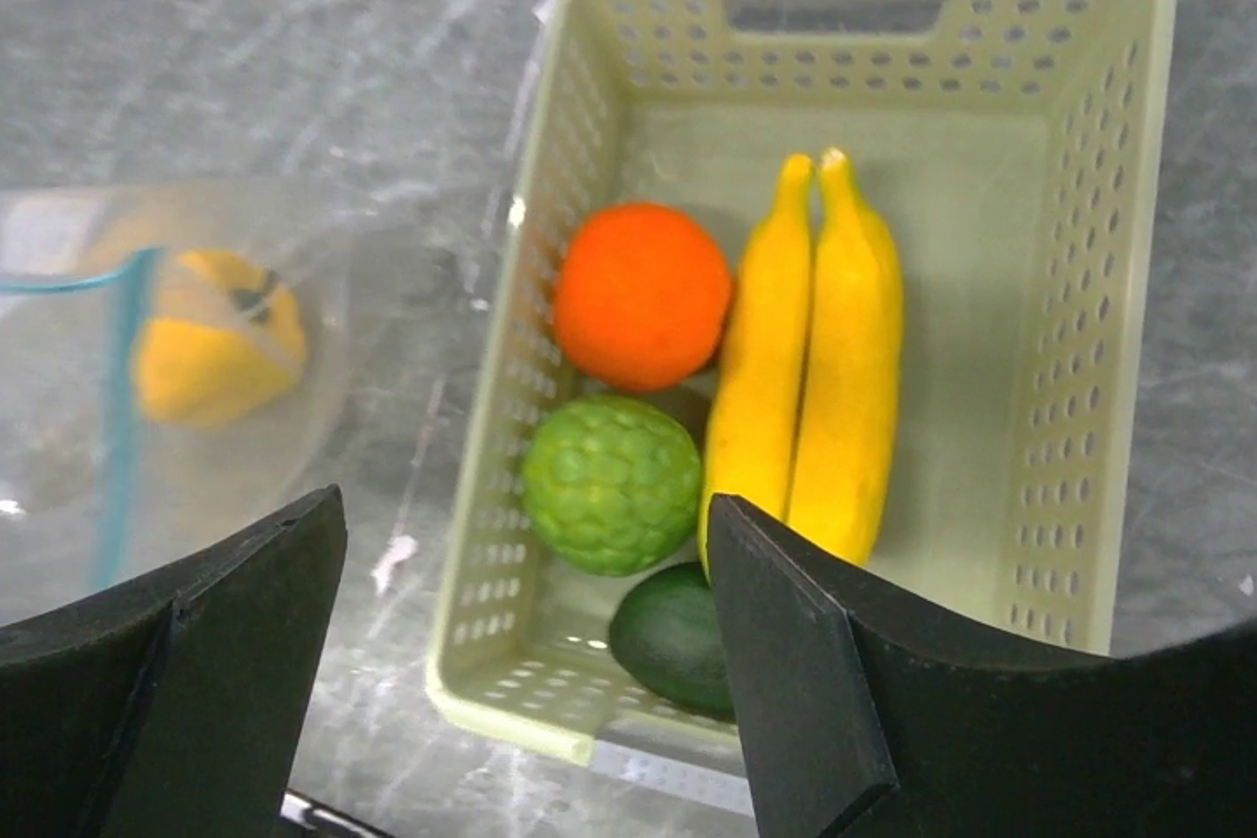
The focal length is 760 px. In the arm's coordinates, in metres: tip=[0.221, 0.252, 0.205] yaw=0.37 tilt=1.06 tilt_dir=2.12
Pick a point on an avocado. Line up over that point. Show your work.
Avocado: pixel (667, 646)
Going straight down, the gripper lands at: (653, 526)
Gap right in the picture ≈ 0.005 m
Gap up in the picture ≈ -0.044 m
Picture right, in the arm's axes = (cos(yaw), sin(yaw)) = (cos(0.37), sin(0.37)) = (0.932, 0.362)
Picture up, in the arm's axes = (-sin(yaw), cos(yaw)) = (-0.362, 0.932)
Move = gap right · picture right + gap up · picture up = 0.005 · (0.932, 0.362) + (-0.044) · (-0.362, 0.932) = (0.021, -0.039) m
New position = tip + move = (0.221, 0.252) + (0.021, -0.039) = (0.242, 0.213) m
Length of the move = √(0.021² + (-0.039)²) = 0.044 m
Lined up before moving (within 0.02 m)? 0.044 ≥ 0.02, so no
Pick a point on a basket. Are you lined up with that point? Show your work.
Basket: pixel (990, 105)
Going straight down, the gripper lands at: (653, 526)
Gap right in the picture ≈ 0.140 m
Gap up in the picture ≈ 0.178 m
Picture right, in the arm's axes = (cos(yaw), sin(yaw)) = (cos(0.37), sin(0.37)) = (0.932, 0.362)
Picture up, in the arm's axes = (-sin(yaw), cos(yaw)) = (-0.362, 0.932)
Move = gap right · picture right + gap up · picture up = 0.140 · (0.932, 0.362) + 0.178 · (-0.362, 0.932) = (0.066, 0.217) m
New position = tip + move = (0.221, 0.252) + (0.066, 0.217) = (0.287, 0.469) m
Length of the move = √(0.066² + 0.217²) = 0.227 m
Lined up (within 0.02 m)? 0.227 ≥ 0.02, so no
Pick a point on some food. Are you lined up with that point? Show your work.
Food: pixel (641, 297)
Going straight down, the gripper lands at: (653, 526)
Gap right in the picture ≈ 0.000 m
Gap up in the picture ≈ 0.085 m
Picture right, in the arm's axes = (cos(yaw), sin(yaw)) = (cos(0.37), sin(0.37)) = (0.932, 0.362)
Picture up, in the arm's axes = (-sin(yaw), cos(yaw)) = (-0.362, 0.932)
Move = gap right · picture right + gap up · picture up = 0.000 · (0.932, 0.362) + 0.085 · (-0.362, 0.932) = (-0.031, 0.079) m
New position = tip + move = (0.221, 0.252) + (-0.031, 0.079) = (0.190, 0.331) m
Length of the move = √((-0.031)² + 0.079²) = 0.085 m
Lined up (within 0.02 m)? 0.085 ≥ 0.02, so no
